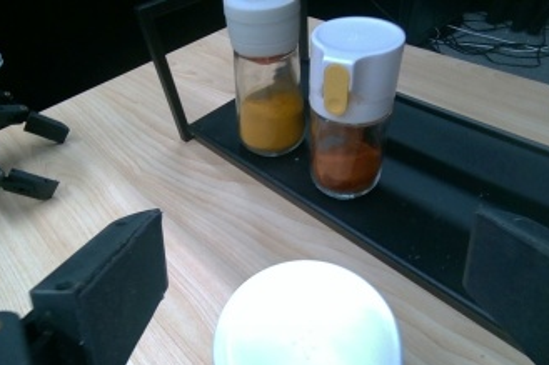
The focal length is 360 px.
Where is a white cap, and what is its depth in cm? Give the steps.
Location: (307, 332)
Edges: (216, 329), (397, 329)
Apparent size = 397 - 216 = 181 px
True size: about 5.8 cm
Distance from the camera = focal length * true size / apparent size = 360 * 5.8 / 181 = 11.5 cm
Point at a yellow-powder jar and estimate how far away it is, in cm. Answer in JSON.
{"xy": [266, 75], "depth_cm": 29.1}
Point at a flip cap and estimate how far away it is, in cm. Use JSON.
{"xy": [354, 107], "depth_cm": 23.4}
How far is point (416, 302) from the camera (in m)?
0.255
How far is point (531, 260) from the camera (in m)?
0.075
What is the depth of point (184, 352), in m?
0.243
